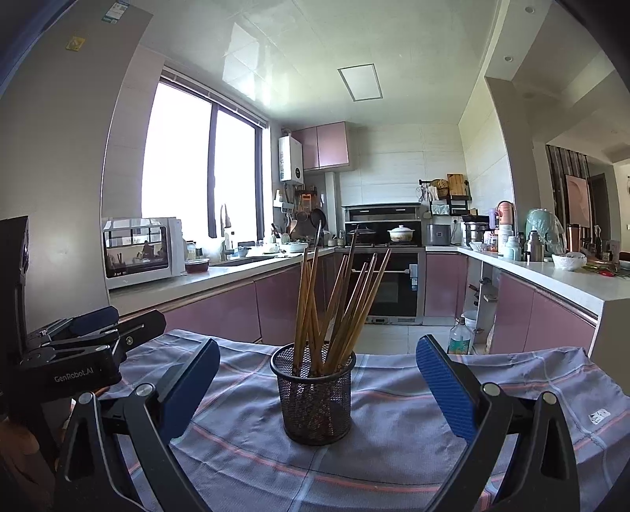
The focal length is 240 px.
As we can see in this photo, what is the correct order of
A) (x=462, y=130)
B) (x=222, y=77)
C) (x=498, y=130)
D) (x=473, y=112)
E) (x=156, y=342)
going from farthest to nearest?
(x=462, y=130)
(x=473, y=112)
(x=222, y=77)
(x=498, y=130)
(x=156, y=342)

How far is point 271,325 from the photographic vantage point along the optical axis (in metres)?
1.31

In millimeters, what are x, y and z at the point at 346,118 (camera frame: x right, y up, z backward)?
(341, 1764, -2349)

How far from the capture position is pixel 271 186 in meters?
2.36

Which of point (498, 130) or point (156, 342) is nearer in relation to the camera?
point (156, 342)

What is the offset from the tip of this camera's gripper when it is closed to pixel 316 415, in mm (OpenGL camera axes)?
(-2, -106, -83)

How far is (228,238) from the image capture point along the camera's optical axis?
5.426 ft

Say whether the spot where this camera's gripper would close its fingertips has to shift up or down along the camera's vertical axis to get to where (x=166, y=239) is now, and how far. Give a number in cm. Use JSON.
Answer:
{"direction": "up", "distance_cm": 16.8}

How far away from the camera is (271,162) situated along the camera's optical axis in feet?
7.70

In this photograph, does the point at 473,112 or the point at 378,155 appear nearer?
the point at 473,112

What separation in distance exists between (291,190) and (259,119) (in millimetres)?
921

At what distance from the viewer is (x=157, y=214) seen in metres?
1.25

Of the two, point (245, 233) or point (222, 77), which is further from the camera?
point (245, 233)

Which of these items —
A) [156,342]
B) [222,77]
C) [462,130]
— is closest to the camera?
[156,342]

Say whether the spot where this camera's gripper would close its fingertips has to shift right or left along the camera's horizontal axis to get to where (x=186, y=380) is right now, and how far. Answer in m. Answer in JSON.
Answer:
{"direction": "left", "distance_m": 0.050}

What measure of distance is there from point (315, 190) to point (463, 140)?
6.422 feet

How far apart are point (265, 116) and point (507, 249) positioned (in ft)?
8.24

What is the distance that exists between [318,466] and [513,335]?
107.7cm

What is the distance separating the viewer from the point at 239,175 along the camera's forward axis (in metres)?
2.09

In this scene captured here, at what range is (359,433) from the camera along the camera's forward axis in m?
0.23

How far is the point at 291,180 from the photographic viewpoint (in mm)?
2508

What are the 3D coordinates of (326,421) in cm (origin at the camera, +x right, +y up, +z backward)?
(1.0, -15.3, -21.6)

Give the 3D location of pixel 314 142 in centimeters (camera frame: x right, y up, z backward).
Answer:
(-3.4, 155.6, -259.7)

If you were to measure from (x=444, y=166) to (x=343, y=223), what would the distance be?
1.44 metres

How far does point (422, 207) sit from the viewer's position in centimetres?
249.9

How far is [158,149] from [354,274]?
2.04 m

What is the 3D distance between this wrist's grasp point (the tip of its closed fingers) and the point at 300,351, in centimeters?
15.2
